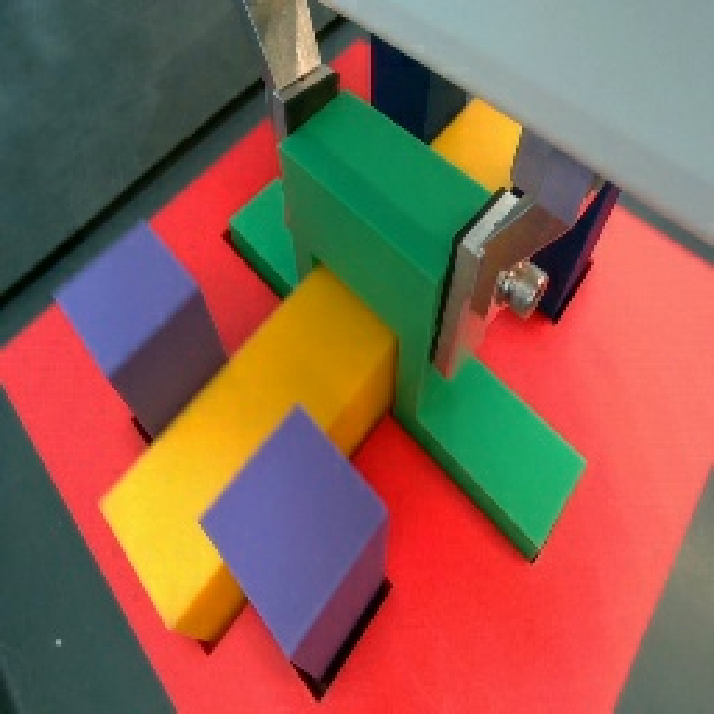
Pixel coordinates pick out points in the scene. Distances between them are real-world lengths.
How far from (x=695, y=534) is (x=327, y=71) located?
21.1 cm

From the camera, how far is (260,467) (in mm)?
97

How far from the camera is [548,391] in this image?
16.4 cm

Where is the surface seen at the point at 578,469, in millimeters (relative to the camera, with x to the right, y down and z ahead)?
(77, 28, 146)

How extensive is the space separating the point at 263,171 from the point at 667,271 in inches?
7.35

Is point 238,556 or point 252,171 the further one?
point 252,171

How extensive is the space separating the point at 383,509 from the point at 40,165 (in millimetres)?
282

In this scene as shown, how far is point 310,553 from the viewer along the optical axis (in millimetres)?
90

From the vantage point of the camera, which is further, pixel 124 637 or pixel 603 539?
pixel 124 637

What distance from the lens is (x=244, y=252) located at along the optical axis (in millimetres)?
198

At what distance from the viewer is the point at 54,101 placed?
0.264 m

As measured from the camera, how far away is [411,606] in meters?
0.136

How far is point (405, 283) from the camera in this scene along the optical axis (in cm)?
12.0

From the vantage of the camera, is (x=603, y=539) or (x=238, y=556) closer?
(x=238, y=556)

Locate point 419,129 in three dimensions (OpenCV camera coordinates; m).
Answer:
(0.029, -0.070, 0.176)

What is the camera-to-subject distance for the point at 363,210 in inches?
4.78

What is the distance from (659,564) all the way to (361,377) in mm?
106

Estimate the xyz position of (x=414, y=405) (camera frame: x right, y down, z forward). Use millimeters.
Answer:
(23, 12, 151)

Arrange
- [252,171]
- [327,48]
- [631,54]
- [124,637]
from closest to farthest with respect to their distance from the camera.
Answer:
[631,54], [124,637], [252,171], [327,48]

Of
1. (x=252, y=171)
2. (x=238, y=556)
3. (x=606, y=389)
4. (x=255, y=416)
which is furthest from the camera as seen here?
(x=252, y=171)

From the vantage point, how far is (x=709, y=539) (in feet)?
0.625

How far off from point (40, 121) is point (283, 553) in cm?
28.0

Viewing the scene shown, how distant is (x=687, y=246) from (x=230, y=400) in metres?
0.274
